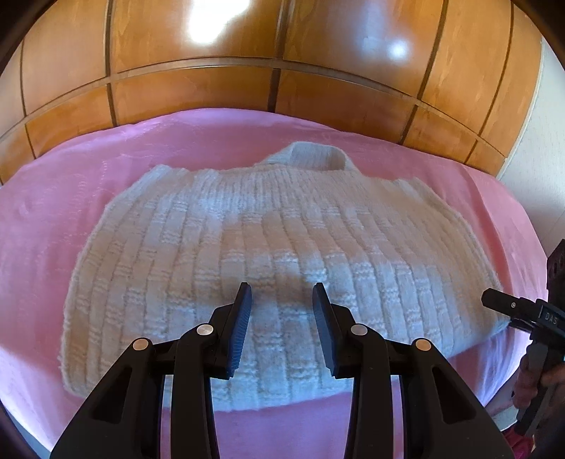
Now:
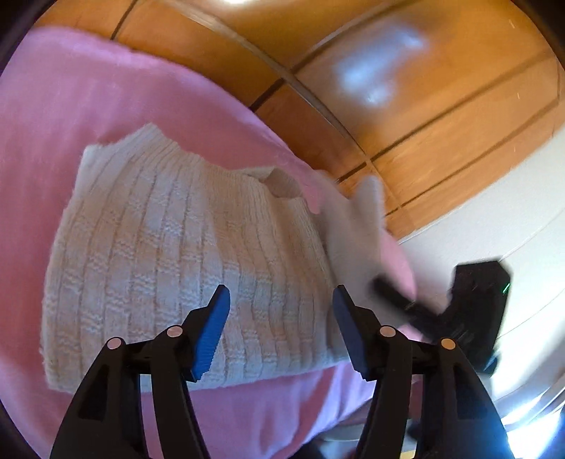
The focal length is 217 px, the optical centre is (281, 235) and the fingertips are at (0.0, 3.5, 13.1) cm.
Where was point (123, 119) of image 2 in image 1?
[137, 176]
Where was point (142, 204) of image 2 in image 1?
[143, 229]
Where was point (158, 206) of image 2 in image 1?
[157, 225]
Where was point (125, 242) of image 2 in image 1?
[124, 264]
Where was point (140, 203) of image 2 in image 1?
[142, 229]
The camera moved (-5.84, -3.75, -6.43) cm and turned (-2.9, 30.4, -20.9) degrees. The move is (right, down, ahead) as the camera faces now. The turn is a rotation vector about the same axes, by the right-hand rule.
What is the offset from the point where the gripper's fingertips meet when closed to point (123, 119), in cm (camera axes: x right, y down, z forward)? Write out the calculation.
In image 1: (137, 176)
Lens distortion: significant, but it mostly cancels in the depth
With the camera's turn undone = (137, 176) rotated by (2.9, -30.4, 20.9) degrees = (-88, -10)
Shift in x = -88 - 123 = -211 px
Pixels from centre = -88 - 281 = -369 px
Depth = (focal length × move right - pixels from centre × move ahead) / shift = (217 × (-5.84) - (-369) × (-6.43)) / (-211) = (-1267.28 - 2372.67) / (-211) = -3639.95 / (-211) = 17.3 cm
Right of the camera ≈ -18.4 cm
Down from the camera ≈ -13.4 cm
Offset = (right, down, depth) - fingertips = (-18.4, -13.4, 17.3) - (0.0, 3.5, 13.1) = (-18.4, -16.9, 4.2) cm
Between the fingers? no
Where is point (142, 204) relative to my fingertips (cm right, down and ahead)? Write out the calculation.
In image 1: (143, 229)
Lens distortion: significant, but it mostly cancels in the depth
With the camera's turn undone = (143, 229) rotated by (2.9, -30.4, 20.9) degrees = (-112, 86)
Shift in x = -112 - 142 = -254 px
Pixels from centre = -112 - 281 = -393 px
Depth = (focal length × move right - pixels from centre × move ahead) / shift = (217 × (-5.84) - (-393) × (-6.43)) / (-254) = (-1267.28 - 2526.99) / (-254) = -3794.27 / (-254) = 14.9 cm
Right of the camera ≈ -11.3 cm
Down from the camera ≈ -2.5 cm
Offset = (right, down, depth) - fingertips = (-11.3, -2.5, 14.9) - (0.0, 3.5, 13.1) = (-11.3, -6.0, 1.8) cm
Between the fingers? no
